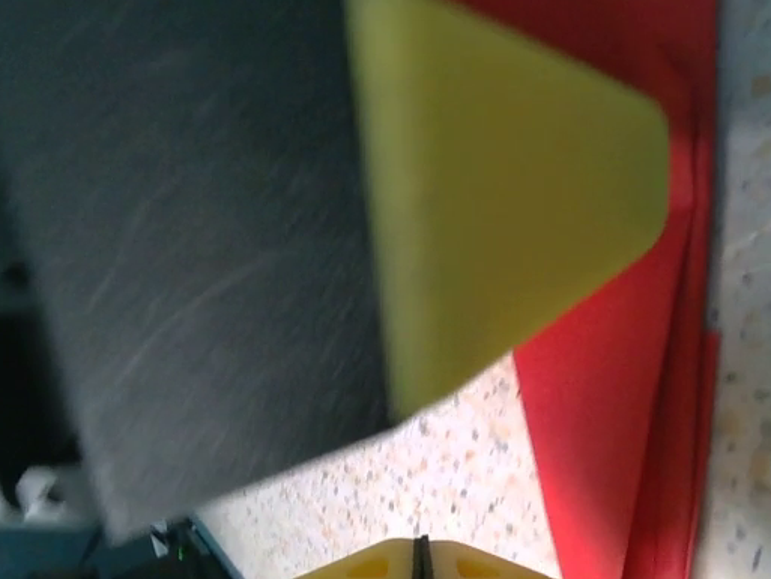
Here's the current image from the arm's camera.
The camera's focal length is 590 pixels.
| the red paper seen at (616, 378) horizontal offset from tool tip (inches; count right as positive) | 1.3 |
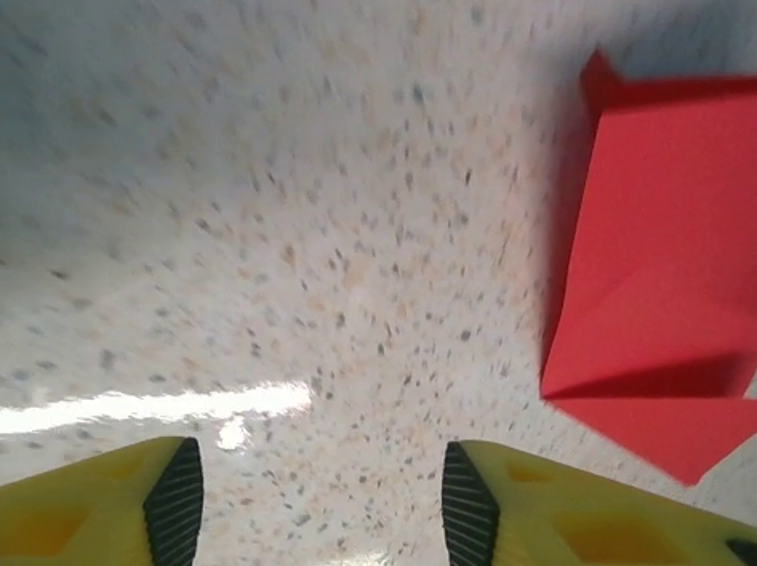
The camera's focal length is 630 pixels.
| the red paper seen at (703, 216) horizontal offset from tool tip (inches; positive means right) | 4.4 |
